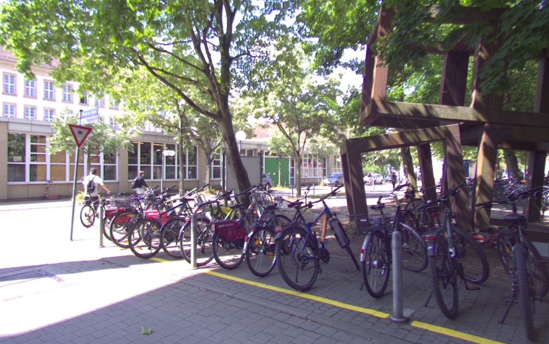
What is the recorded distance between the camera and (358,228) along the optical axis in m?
8.68

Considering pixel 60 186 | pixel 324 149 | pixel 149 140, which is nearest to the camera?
pixel 60 186

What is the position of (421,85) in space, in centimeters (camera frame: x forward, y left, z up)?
(1506, -603, 347)

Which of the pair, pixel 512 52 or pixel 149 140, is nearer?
pixel 512 52

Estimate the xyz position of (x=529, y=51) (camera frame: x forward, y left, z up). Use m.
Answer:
(4.01, -2.75, 1.26)

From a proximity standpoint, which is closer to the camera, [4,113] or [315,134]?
[315,134]

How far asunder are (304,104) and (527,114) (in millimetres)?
16316

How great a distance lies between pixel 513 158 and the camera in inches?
929

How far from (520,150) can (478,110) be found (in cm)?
264

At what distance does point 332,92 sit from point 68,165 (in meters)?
18.3

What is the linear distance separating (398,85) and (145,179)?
831 inches

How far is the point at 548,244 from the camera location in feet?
23.2

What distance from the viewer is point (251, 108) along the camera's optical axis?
69.9ft

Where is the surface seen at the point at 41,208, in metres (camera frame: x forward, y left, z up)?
(19.02, 12.69, -1.92)

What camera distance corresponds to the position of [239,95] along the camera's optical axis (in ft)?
43.4

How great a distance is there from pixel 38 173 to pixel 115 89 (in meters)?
13.8

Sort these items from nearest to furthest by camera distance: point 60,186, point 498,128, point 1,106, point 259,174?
point 498,128 → point 259,174 → point 60,186 → point 1,106

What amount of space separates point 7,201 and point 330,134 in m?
19.5

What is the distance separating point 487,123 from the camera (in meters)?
7.19

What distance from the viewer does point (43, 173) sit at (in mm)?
22330

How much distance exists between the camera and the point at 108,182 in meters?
25.8

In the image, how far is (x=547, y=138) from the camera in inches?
278

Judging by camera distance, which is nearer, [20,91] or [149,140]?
[149,140]
